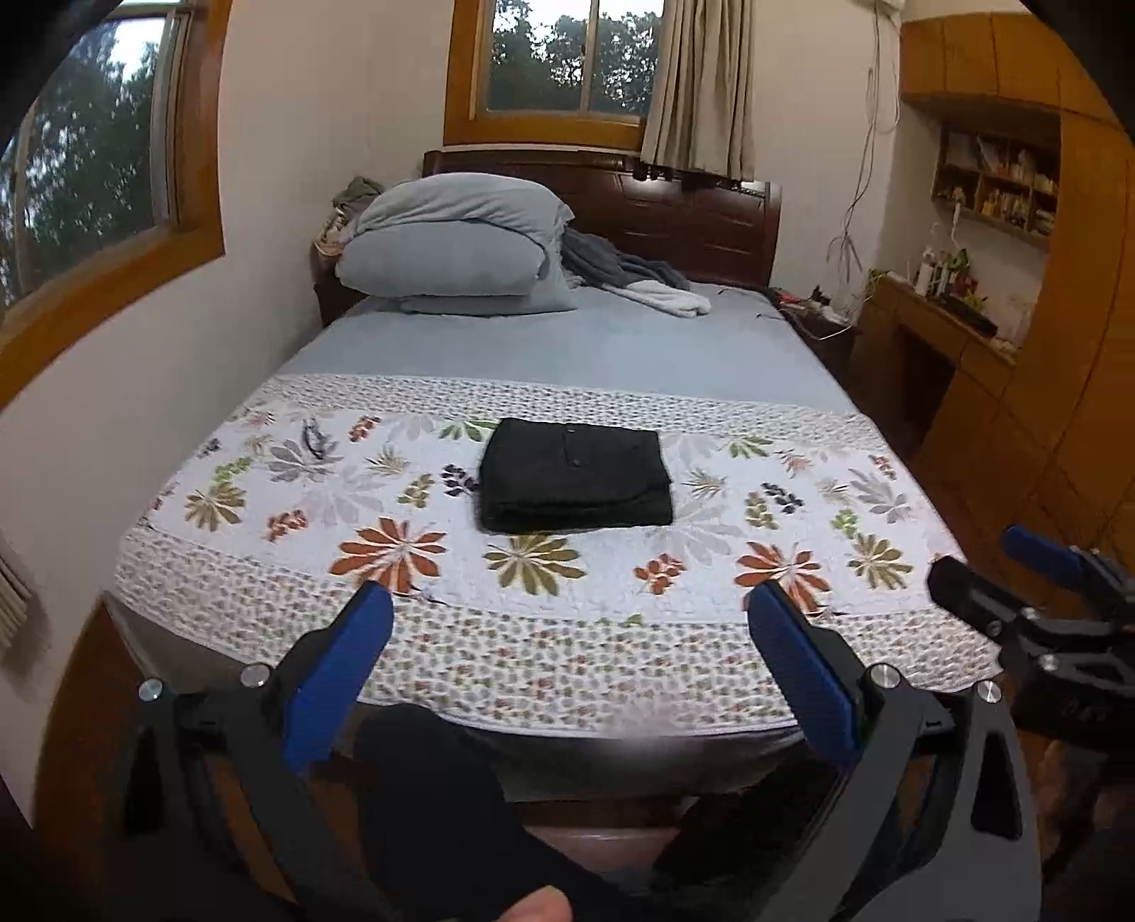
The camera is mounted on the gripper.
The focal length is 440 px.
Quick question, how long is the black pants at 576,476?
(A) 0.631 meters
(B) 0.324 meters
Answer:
(B)
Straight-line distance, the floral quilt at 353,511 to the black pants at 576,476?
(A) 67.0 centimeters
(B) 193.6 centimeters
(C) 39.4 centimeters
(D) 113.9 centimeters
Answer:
(C)
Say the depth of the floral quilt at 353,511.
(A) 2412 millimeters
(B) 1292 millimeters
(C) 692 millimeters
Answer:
(C)
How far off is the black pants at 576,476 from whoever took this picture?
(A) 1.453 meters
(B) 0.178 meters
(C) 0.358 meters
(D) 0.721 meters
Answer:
(D)
